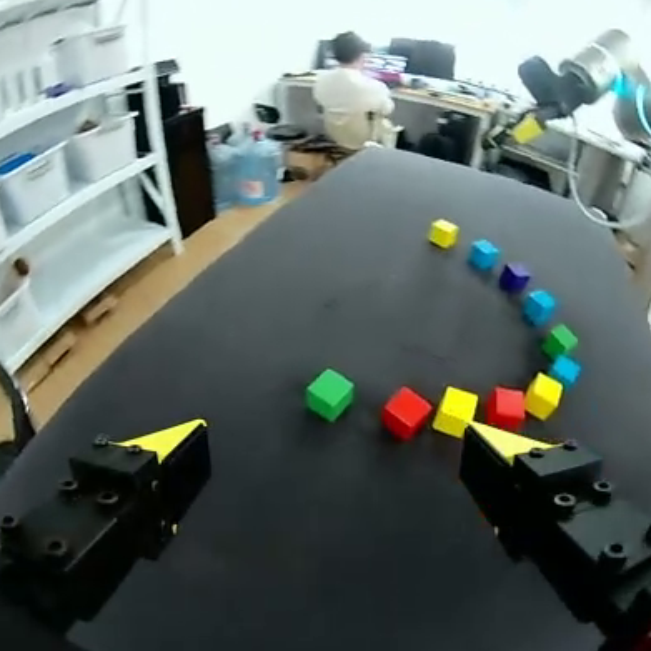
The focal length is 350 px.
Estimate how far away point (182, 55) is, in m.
1.693
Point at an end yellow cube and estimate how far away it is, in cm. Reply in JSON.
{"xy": [445, 232], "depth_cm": 51.6}
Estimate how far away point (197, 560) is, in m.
0.196
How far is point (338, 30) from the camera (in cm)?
271.6
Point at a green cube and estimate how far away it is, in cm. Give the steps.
Position in the image: (330, 392)
Edge pixels: (313, 411), (345, 379)
Apparent size = √((345 - 313)² + (411 - 379)²) = 45 px
Real size ≈ 4.1 cm
Distance from the camera = focal length × real size / apparent size = 350 × 4.1 / 45 = 31.9 cm
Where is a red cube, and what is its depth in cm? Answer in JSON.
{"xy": [405, 412], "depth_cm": 28.3}
